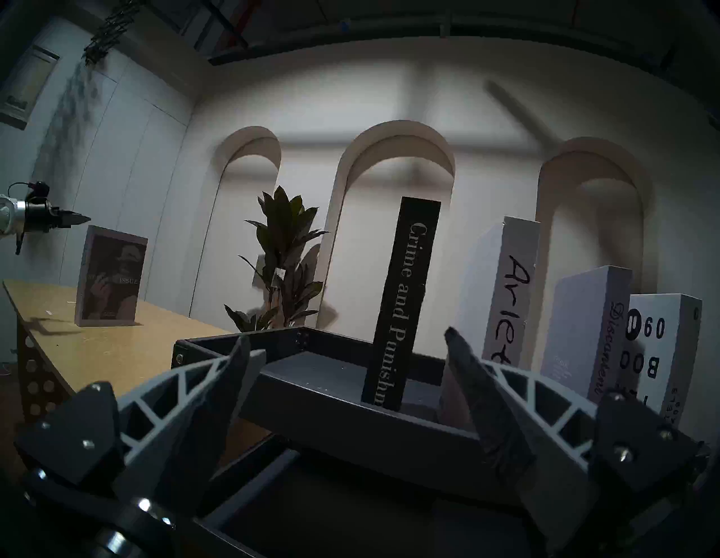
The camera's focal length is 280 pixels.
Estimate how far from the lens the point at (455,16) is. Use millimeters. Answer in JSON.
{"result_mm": 1722}
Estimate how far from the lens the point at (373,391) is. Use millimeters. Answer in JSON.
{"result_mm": 271}
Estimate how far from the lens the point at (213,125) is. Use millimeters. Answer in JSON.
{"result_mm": 2329}
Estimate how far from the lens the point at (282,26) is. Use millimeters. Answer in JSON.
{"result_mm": 3549}
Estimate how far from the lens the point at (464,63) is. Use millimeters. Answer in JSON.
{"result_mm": 1694}
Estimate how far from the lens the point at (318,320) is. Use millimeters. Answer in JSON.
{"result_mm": 2024}
